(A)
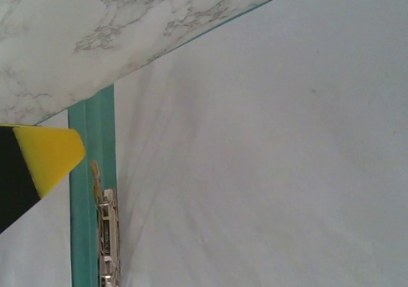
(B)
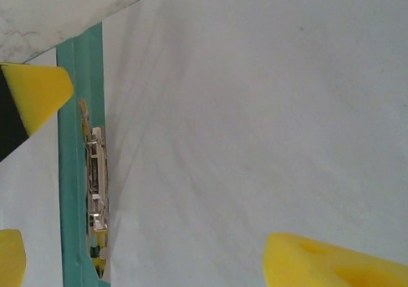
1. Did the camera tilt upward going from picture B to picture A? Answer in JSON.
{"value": "yes"}
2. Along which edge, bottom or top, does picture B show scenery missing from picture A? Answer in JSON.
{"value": "bottom"}
